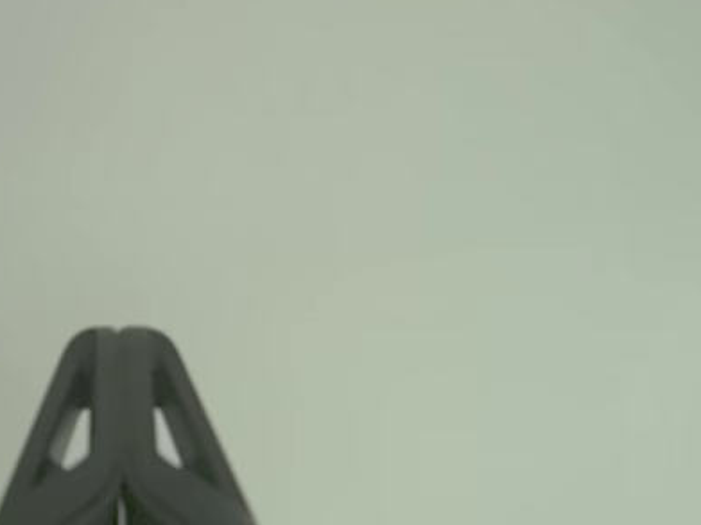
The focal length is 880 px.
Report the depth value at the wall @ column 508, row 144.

I'd say 50.6 centimeters.

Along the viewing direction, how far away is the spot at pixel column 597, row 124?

That's 50.9 centimeters.

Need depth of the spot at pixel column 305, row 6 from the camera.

46.0 centimeters.

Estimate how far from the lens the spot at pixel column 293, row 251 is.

Depth: 53.6 centimeters.

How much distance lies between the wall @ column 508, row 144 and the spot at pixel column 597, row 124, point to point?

Just about 4.6 centimeters.

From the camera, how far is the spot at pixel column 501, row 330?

58.4 centimeters, roughly.

